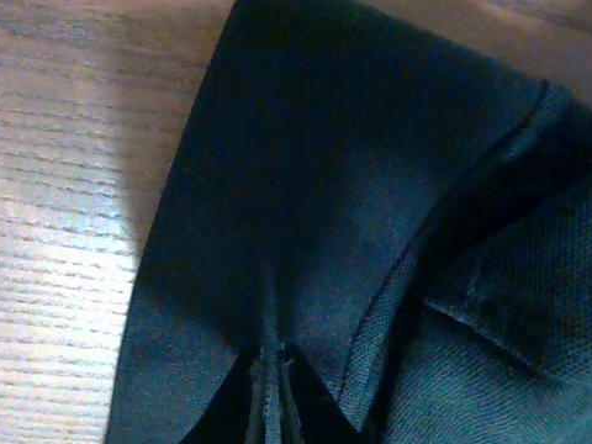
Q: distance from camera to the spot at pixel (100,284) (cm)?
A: About 10 centimetres.
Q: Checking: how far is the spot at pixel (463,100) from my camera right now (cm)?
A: About 9 centimetres.
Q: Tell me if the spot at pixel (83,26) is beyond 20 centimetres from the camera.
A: No.
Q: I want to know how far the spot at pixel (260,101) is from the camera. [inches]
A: About 3 inches.
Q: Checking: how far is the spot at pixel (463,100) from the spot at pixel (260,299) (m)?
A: About 0.06 metres.
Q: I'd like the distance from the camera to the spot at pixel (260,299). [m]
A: About 0.10 metres.
